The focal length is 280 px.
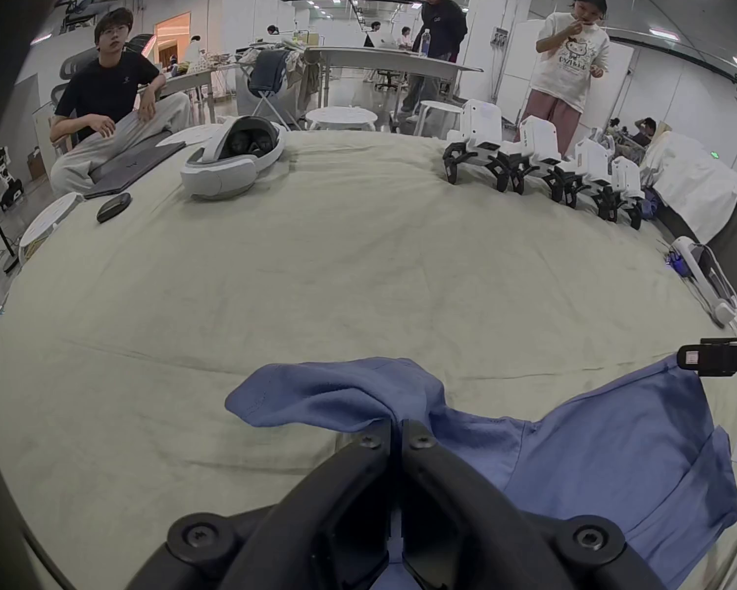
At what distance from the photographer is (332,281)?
31.4 centimetres

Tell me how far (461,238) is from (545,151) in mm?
391

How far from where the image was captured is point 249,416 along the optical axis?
0.166 meters

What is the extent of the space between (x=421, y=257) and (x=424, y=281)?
44mm

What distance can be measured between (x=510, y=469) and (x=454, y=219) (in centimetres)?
37.0

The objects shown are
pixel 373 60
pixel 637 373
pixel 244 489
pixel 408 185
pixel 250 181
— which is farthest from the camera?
pixel 373 60

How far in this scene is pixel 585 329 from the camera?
0.286 metres

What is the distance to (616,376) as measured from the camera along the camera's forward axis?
0.236 metres

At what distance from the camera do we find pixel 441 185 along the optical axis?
1.721 ft

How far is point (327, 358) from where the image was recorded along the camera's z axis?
0.812 ft

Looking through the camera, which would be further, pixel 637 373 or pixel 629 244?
pixel 629 244

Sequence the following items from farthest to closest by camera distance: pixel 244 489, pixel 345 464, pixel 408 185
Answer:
pixel 408 185 → pixel 244 489 → pixel 345 464

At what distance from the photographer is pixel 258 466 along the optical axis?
0.581 ft

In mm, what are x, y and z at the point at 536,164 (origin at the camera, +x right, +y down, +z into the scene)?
(394, -319, 534)

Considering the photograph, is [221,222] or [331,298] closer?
[331,298]

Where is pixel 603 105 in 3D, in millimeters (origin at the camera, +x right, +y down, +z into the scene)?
(2531, -2163, 1820)

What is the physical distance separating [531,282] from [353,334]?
0.256m

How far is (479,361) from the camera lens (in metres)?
0.252

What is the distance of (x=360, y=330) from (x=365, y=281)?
69 mm

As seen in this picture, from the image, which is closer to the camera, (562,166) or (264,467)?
(264,467)

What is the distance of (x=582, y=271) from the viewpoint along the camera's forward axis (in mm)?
371

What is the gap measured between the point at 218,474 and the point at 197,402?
0.068 meters

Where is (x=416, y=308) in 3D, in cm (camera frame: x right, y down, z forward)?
(5.1, 1.5, 29.3)
